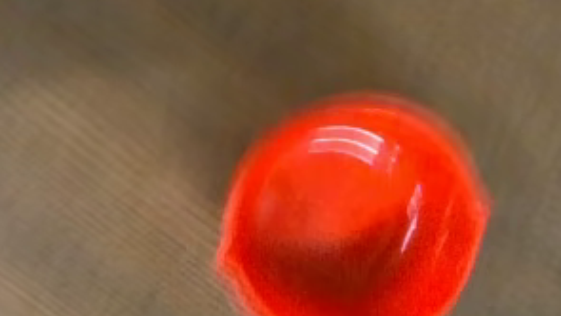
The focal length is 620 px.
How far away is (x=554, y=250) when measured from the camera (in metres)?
0.179

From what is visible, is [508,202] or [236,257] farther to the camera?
[508,202]

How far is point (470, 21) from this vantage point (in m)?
0.181

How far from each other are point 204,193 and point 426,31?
3.09 inches

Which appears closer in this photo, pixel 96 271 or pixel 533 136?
pixel 96 271

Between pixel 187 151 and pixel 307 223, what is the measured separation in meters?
0.038

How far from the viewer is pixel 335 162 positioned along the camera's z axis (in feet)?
0.535

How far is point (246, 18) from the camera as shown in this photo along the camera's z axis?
0.562 feet

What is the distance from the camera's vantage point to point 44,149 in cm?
16.1

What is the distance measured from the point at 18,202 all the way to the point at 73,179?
0.015 m

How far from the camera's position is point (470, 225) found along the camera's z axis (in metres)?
0.144

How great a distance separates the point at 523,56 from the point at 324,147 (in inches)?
2.76

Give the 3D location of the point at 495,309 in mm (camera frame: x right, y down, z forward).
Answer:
(62, 43, 175)

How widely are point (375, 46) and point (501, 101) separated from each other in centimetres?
4.0

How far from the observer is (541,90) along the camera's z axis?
0.598 ft

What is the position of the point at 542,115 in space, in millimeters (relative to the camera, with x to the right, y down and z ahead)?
(77, -12, 182)

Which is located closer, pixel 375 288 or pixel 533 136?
pixel 375 288

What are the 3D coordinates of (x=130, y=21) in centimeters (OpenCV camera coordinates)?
(-4.0, -3.6, 16.7)

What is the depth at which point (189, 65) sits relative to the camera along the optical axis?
16.8 cm

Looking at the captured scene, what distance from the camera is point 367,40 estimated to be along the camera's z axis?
17.6 cm

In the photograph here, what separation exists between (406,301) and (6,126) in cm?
11.1
